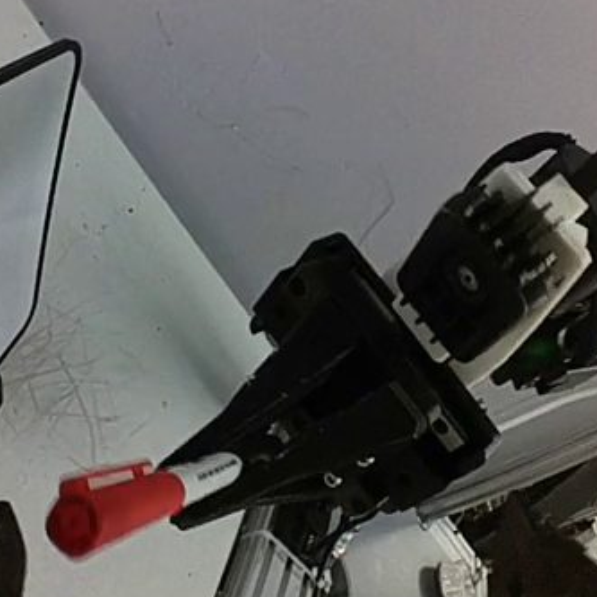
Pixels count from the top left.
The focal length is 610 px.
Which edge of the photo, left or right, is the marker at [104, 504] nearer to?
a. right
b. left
b. left

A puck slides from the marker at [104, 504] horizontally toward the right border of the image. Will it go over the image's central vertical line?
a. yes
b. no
a. yes

